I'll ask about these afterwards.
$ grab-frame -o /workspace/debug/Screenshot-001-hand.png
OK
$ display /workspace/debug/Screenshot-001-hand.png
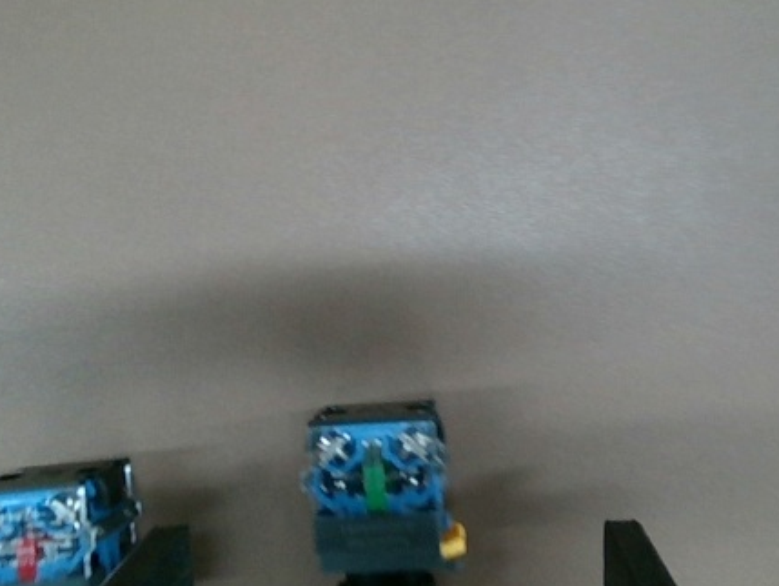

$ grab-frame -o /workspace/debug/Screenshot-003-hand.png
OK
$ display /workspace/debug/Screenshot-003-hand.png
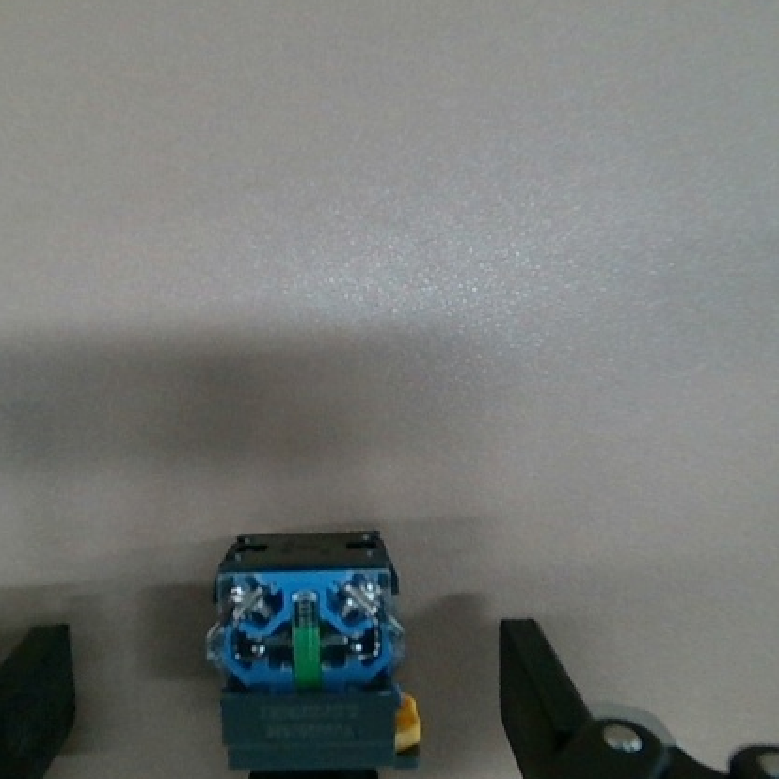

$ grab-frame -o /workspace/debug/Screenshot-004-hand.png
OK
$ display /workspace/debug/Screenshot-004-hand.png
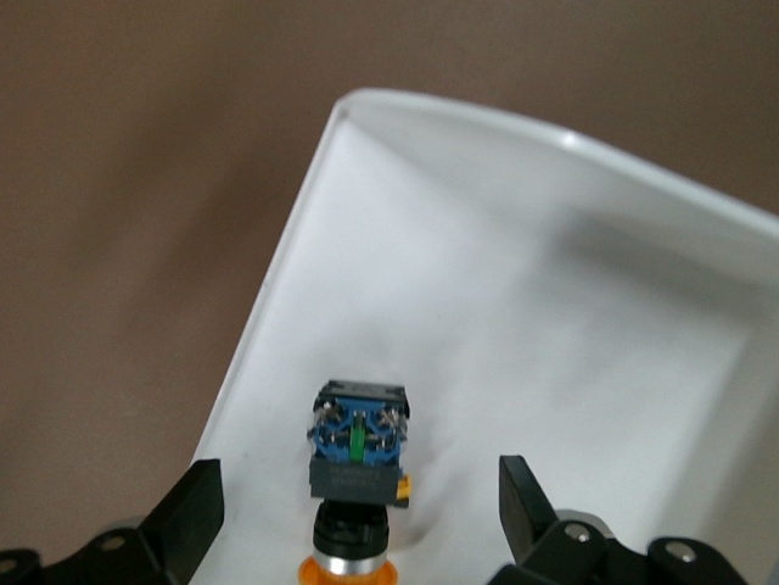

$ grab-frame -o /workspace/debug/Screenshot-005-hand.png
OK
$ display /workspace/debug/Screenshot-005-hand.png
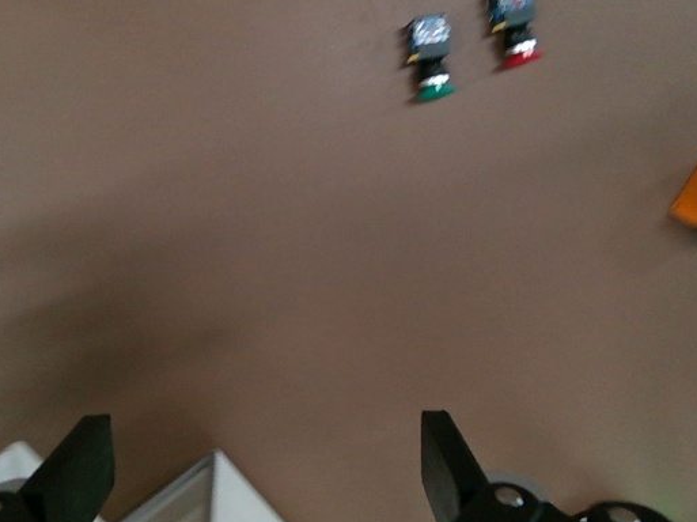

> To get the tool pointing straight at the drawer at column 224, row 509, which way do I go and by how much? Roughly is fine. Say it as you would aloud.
Left by six centimetres; down by twenty-four centimetres
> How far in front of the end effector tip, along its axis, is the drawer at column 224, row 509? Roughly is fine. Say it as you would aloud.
Thirty-one centimetres
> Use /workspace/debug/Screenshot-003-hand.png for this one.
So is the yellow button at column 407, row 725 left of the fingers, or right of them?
Right
